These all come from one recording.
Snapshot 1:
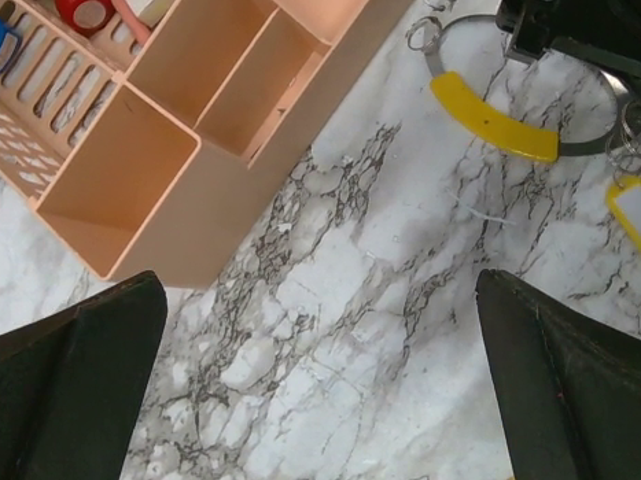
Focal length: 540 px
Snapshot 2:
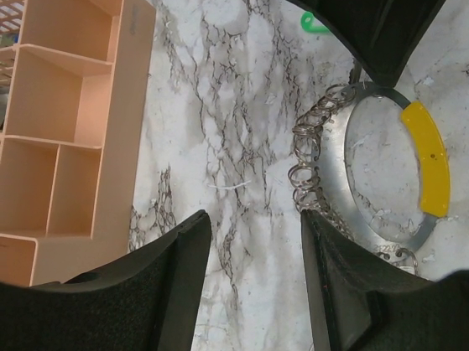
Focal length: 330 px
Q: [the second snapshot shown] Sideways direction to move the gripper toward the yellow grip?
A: right
